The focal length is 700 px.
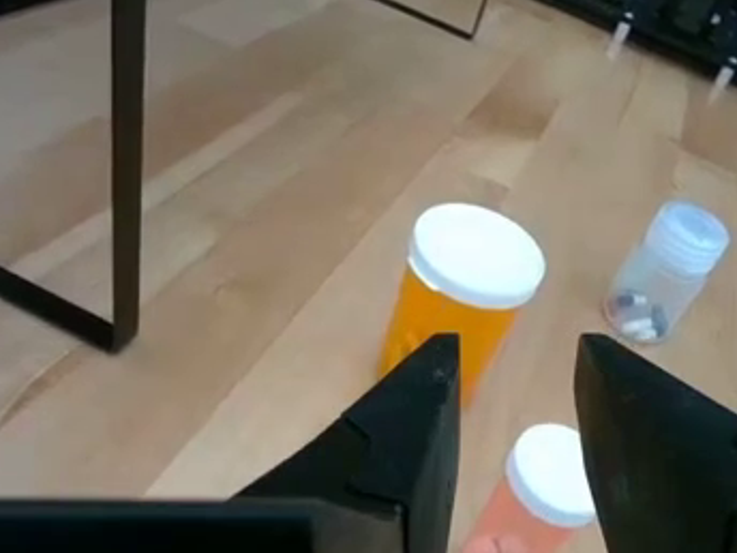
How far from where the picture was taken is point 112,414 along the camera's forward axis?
23.4 cm

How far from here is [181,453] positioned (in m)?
0.229

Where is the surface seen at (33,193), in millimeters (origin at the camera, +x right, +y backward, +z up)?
(-138, -303, 34)

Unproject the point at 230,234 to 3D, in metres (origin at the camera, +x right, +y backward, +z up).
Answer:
(-0.059, -0.311, 0.018)

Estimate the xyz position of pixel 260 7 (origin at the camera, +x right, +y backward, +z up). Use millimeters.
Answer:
(-76, -496, 191)

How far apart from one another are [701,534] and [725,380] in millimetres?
285

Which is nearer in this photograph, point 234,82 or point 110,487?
point 110,487

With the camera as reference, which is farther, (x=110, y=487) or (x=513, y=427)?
(x=513, y=427)

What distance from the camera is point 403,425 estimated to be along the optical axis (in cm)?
7.4

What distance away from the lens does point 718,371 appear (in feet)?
1.024

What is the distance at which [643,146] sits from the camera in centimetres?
47.9

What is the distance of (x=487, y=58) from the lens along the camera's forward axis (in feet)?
1.736

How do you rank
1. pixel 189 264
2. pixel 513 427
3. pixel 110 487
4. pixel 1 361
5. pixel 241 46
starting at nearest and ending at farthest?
pixel 110 487, pixel 1 361, pixel 513 427, pixel 189 264, pixel 241 46

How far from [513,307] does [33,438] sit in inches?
5.97

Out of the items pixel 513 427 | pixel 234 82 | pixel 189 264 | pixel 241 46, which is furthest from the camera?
pixel 241 46

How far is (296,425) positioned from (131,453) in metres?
0.052

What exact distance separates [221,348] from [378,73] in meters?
0.264

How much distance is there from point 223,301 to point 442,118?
0.713 ft

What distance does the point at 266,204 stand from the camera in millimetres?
332

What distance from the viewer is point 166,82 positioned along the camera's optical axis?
39.3 cm

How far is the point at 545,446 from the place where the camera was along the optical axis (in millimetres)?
178

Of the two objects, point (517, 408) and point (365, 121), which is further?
point (365, 121)

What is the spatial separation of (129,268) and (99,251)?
0.066 m
